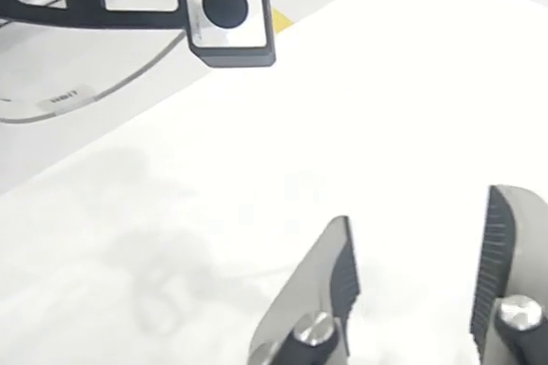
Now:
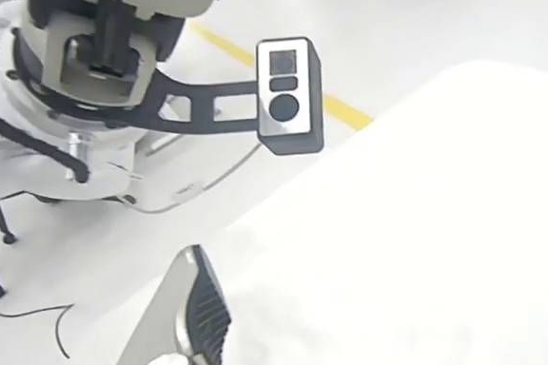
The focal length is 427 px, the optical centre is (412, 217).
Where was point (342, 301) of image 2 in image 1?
[260, 240]
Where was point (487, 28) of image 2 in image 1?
out of view
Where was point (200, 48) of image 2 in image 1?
out of view
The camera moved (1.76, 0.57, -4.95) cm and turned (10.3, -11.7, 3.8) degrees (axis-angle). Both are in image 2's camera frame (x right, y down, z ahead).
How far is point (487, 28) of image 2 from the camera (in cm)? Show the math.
In image 1: out of view, so can't triangulate
Estimated depth ≈ 223.4 cm
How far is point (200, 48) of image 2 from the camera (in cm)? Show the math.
In image 1: out of view, so can't triangulate
Estimated depth ≈ 372.2 cm
